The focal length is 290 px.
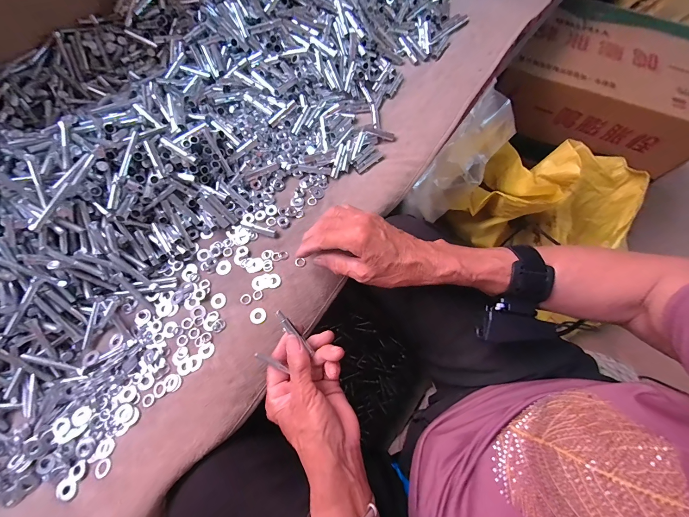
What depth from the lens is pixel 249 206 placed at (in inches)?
14.43

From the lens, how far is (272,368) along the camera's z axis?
0.966 ft

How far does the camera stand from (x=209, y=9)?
39.7cm

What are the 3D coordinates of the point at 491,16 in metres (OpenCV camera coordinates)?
(0.237, -0.388, 0.472)

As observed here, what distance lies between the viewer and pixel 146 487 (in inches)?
10.50

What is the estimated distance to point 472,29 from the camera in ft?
1.539

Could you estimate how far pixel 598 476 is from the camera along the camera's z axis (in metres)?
0.196

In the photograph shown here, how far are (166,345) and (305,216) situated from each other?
214 mm

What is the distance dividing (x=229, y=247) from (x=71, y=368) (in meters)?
0.199

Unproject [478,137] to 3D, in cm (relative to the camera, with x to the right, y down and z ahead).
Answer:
(22.5, -20.2, 49.2)

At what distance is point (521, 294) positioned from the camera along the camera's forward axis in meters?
0.274

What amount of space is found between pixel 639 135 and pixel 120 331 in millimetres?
940

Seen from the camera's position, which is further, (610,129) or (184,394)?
(610,129)

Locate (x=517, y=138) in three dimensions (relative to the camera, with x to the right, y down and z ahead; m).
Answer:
(0.414, -0.286, 0.702)

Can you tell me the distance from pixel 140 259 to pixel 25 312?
4.28 inches

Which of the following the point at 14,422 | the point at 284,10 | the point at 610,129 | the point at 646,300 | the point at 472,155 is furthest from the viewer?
the point at 610,129

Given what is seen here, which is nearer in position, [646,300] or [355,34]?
[646,300]

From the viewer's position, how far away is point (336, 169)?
38.4 centimetres

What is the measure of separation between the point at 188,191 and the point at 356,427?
320mm

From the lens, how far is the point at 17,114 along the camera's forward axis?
0.362m

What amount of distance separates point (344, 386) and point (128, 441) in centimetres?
50.9

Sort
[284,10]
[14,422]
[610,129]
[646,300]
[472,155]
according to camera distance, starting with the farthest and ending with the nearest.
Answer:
[610,129]
[472,155]
[284,10]
[14,422]
[646,300]
